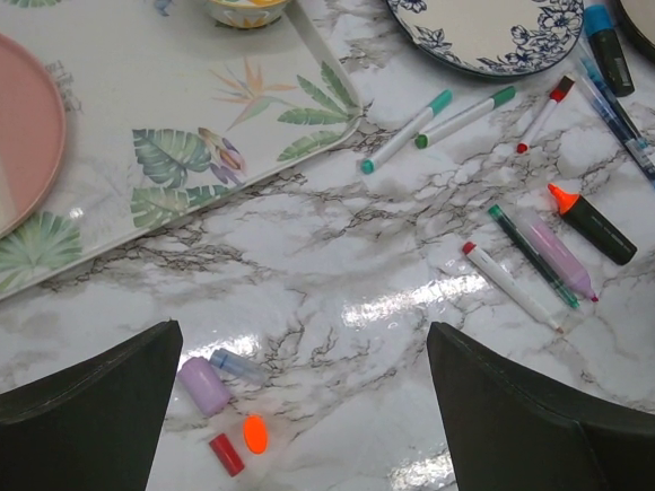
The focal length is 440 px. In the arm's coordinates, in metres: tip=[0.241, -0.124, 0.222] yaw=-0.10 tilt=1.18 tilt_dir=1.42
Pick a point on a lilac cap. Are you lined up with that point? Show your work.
Lilac cap: at (210, 394)
Spot straight below the gripper: (282, 378)
Error right in the picture ≈ -0.053 m
Error up in the picture ≈ -0.012 m
Picture right, in the arm's axes = (cos(yaw), sin(yaw)) = (cos(-0.10), sin(-0.10)) = (0.995, -0.100)
Picture up, in the arm's axes = (-sin(yaw), cos(yaw)) = (0.100, 0.995)
Move = error right × picture right + error up × picture up = -0.053 × (0.995, -0.100) + (-0.012) × (0.100, 0.995) = (-0.054, -0.007) m
Target = tip + move = (0.241, -0.124) + (-0.054, -0.007) = (0.187, -0.131) m
Distance to move = √((-0.054)² + (-0.007)²) = 0.054 m
Lined up (within 0.02 m)? 0.054 ≥ 0.02, so no
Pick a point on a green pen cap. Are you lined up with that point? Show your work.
Green pen cap: at (506, 95)
Spot straight below the gripper: (282, 378)
Error right in the picture ≈ 0.213 m
Error up in the picture ≈ 0.272 m
Picture right, in the arm's axes = (cos(yaw), sin(yaw)) = (cos(-0.10), sin(-0.10)) = (0.995, -0.100)
Picture up, in the arm's axes = (-sin(yaw), cos(yaw)) = (0.100, 0.995)
Move = error right × picture right + error up × picture up = 0.213 × (0.995, -0.100) + 0.272 × (0.100, 0.995) = (0.239, 0.249) m
Target = tip + move = (0.241, -0.124) + (0.239, 0.249) = (0.480, 0.125) m
Distance to move = √(0.239² + 0.249²) = 0.345 m
Lined up (within 0.02 m)? 0.345 ≥ 0.02, so no
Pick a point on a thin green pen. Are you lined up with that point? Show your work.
Thin green pen: at (506, 225)
Spot straight below the gripper: (282, 378)
Error right in the picture ≈ 0.198 m
Error up in the picture ≈ 0.134 m
Picture right, in the arm's axes = (cos(yaw), sin(yaw)) = (cos(-0.10), sin(-0.10)) = (0.995, -0.100)
Picture up, in the arm's axes = (-sin(yaw), cos(yaw)) = (0.100, 0.995)
Move = error right × picture right + error up × picture up = 0.198 × (0.995, -0.100) + 0.134 × (0.100, 0.995) = (0.210, 0.114) m
Target = tip + move = (0.241, -0.124) + (0.210, 0.114) = (0.451, -0.010) m
Distance to move = √(0.210² + 0.114²) = 0.239 m
Lined up (within 0.02 m)? 0.239 ≥ 0.02, so no
